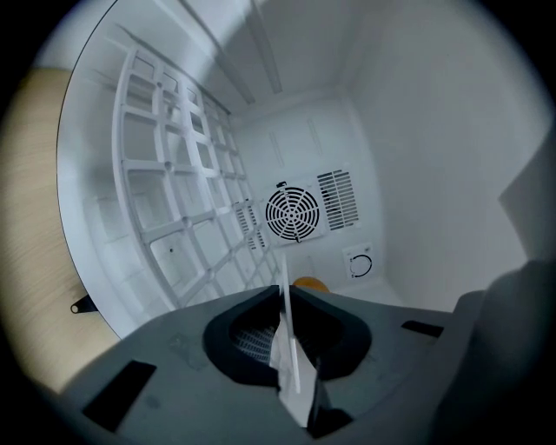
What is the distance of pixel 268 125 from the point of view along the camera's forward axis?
0.160m

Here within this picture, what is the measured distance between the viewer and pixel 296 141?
16.2 centimetres

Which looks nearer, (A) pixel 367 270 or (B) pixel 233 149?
(B) pixel 233 149

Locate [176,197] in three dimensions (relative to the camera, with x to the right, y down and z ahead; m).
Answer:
(-0.059, -0.014, 0.063)

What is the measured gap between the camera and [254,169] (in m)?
0.178

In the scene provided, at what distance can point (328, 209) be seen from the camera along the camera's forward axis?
0.179 meters

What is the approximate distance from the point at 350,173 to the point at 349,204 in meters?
0.044

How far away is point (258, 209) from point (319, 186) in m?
0.091

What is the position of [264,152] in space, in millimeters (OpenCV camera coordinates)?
(-22, -97, 170)

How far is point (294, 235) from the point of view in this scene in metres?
0.190

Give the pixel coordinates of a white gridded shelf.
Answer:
(182,200)

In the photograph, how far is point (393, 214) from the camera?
150 millimetres

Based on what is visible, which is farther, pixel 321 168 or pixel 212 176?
pixel 321 168

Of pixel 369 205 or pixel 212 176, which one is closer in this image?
pixel 212 176

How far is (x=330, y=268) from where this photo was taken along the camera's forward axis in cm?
20.3

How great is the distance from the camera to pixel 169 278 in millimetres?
193

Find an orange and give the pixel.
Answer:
(310, 283)

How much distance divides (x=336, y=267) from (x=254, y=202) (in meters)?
0.166

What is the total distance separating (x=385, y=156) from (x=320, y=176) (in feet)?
0.299

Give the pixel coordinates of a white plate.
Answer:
(287,343)
